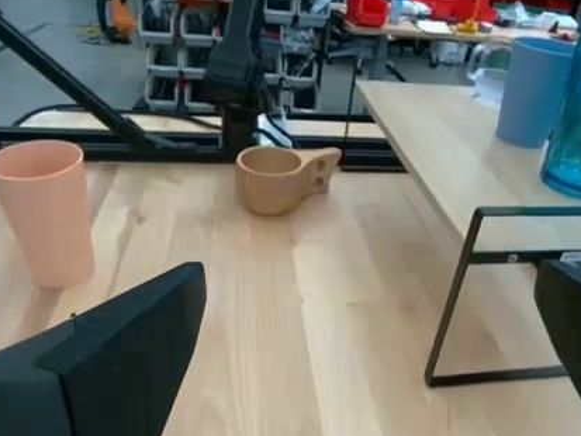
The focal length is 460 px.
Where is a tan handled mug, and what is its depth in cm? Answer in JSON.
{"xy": [283, 175], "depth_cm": 56.4}
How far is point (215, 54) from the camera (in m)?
0.64
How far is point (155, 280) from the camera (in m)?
0.09
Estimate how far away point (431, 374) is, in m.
0.39
